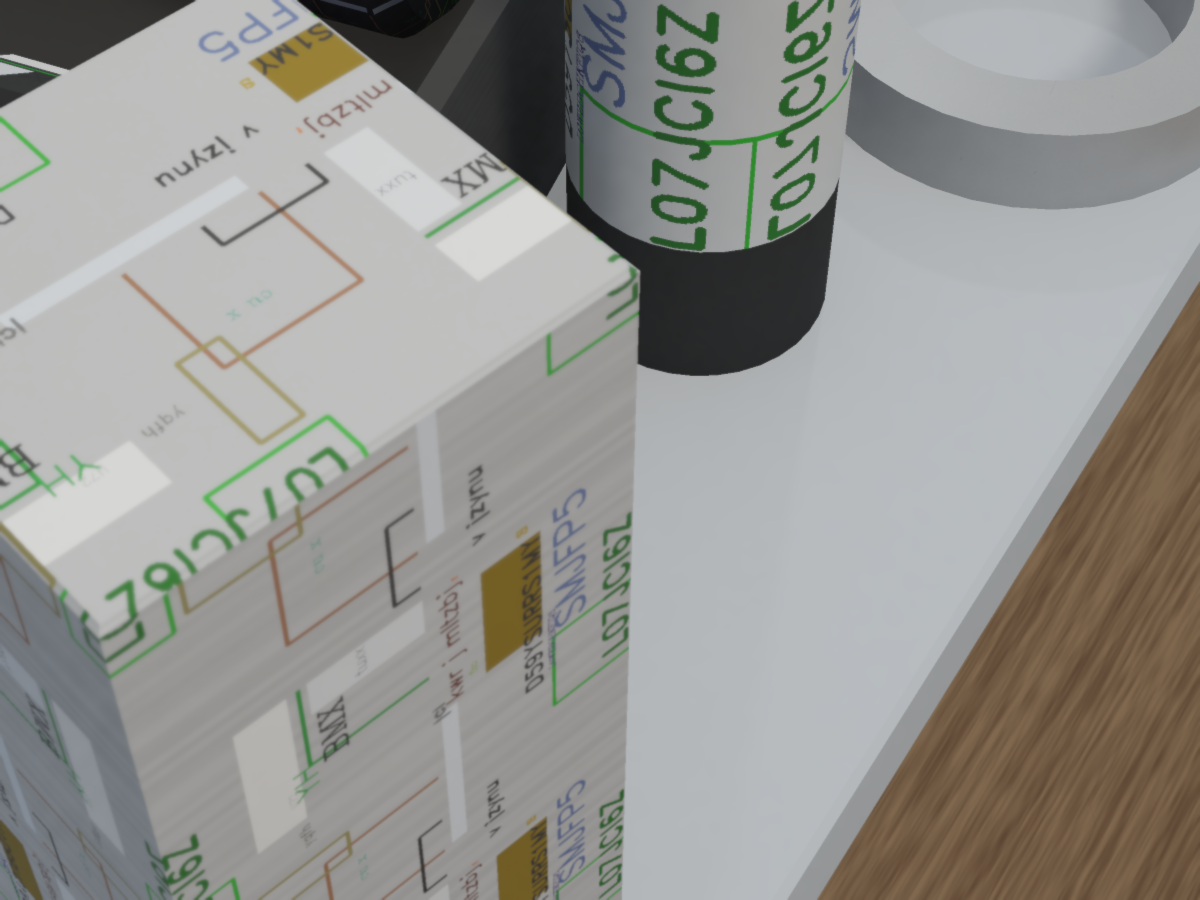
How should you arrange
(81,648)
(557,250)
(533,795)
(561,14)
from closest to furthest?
(81,648)
(557,250)
(533,795)
(561,14)

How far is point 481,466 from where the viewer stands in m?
0.259

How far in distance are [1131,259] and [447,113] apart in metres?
0.173

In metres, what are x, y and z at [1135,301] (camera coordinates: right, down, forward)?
(0.123, -0.034, 0.539)

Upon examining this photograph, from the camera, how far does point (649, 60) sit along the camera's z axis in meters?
0.456

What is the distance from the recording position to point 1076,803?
1256 mm

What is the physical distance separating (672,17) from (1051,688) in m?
0.914

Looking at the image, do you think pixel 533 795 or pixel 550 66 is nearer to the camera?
pixel 533 795

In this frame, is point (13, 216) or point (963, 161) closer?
point (13, 216)

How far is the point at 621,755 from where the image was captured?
335mm

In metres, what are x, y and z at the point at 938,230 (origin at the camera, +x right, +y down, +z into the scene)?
(0.080, -0.052, 0.553)

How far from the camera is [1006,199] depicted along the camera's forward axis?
556mm

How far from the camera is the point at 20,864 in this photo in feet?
1.105

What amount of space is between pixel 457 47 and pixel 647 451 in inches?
3.79

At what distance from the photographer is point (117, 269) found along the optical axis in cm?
25.6

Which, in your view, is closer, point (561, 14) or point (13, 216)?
point (13, 216)

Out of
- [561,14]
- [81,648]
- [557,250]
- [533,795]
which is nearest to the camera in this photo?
[81,648]

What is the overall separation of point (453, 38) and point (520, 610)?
0.731ft

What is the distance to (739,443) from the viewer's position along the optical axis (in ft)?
1.681

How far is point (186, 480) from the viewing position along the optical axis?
238mm

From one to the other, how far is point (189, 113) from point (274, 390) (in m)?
0.044

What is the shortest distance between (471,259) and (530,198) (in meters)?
0.011

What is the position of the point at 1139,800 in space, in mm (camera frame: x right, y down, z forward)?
(288, 187, 1258)
